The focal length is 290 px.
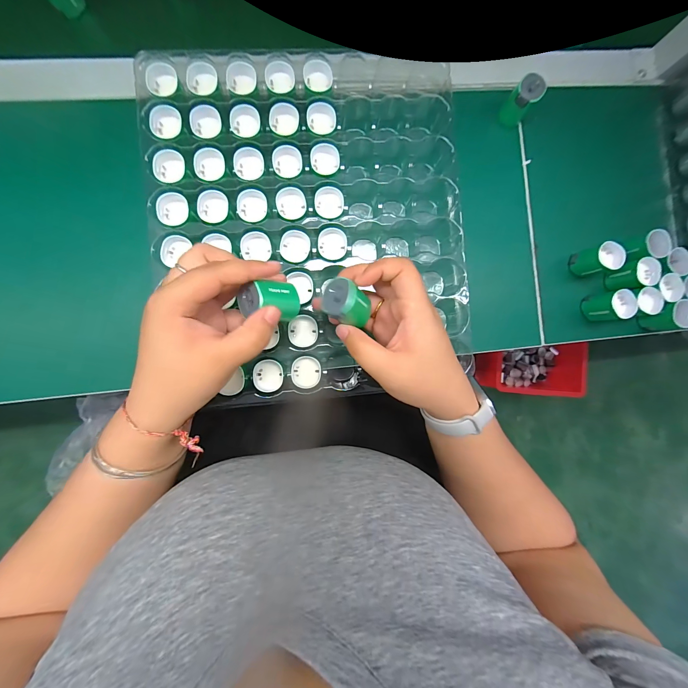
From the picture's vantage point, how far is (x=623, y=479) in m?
1.119

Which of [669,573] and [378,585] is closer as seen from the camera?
[378,585]

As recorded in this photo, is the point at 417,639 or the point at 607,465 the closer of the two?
the point at 417,639

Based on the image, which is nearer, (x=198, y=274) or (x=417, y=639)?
(x=417, y=639)

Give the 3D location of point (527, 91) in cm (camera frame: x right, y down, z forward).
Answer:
(19.0, -26.1, 30.1)

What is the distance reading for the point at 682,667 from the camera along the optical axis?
16.3 cm

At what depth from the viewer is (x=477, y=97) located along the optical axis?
331 mm

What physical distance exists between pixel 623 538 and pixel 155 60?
6.098ft

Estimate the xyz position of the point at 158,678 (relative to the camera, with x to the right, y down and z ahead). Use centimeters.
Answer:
(-8.0, 14.4, 12.5)

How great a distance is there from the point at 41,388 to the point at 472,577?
0.667 m

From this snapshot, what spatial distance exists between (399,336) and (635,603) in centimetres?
180.0

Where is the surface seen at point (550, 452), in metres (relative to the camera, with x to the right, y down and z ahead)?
(0.785, 0.413, 1.111)

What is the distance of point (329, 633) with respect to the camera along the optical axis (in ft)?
0.448

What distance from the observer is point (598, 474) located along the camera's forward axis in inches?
43.83

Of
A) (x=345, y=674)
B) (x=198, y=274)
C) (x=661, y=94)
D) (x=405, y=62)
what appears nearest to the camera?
(x=345, y=674)

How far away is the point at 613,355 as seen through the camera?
1.121 metres

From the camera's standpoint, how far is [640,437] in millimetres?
1099

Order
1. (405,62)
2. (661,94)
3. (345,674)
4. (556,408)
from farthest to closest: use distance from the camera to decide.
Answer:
(556,408)
(661,94)
(405,62)
(345,674)

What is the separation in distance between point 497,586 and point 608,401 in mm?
1326

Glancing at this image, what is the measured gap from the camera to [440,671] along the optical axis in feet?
0.429

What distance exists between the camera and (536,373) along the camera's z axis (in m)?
1.050

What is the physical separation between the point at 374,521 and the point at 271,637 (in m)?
0.072

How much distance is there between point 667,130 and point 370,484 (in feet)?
1.764
